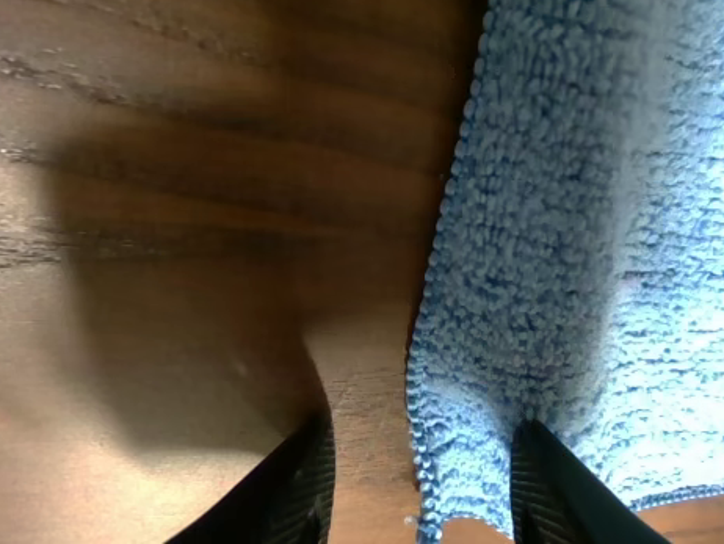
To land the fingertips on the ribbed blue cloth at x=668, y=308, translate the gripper 53 mm to the right, 18 mm up and 19 mm forward.
